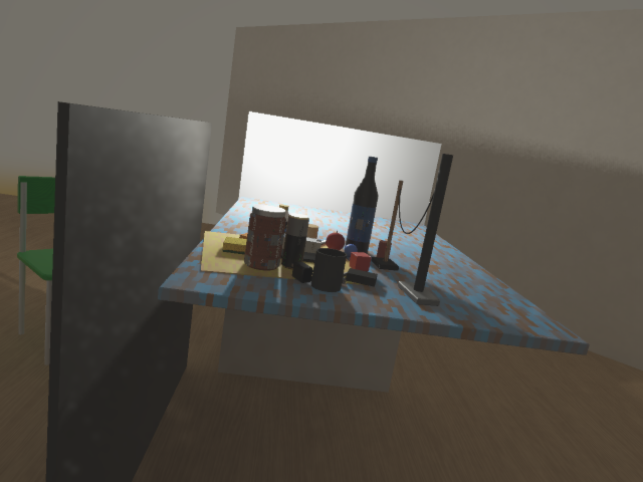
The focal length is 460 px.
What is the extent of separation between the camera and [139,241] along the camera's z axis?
1.294 metres

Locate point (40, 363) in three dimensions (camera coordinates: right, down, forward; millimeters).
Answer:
(-1363, 592, 2213)

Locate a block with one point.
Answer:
(360, 261)

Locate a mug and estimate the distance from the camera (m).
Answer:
(329,269), 1.002 m

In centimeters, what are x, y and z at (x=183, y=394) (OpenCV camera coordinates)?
(-65.2, 72.3, 215.2)

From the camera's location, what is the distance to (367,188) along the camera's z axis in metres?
1.384

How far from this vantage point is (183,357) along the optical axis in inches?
88.94

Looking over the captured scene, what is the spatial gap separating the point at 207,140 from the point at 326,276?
1.303 meters

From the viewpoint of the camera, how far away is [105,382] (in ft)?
3.896

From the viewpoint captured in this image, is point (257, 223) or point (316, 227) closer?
point (257, 223)

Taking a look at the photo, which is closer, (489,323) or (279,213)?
(489,323)

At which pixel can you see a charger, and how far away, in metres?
[302,272], 1.038 metres

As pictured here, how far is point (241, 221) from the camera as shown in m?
1.623

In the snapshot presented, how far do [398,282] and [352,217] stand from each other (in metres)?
0.335

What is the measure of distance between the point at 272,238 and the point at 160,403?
1186 mm

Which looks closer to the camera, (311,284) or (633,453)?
(311,284)

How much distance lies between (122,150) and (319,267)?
540mm

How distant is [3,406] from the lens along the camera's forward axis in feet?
6.142

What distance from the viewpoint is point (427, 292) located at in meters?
1.089

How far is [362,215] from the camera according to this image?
4.572 feet
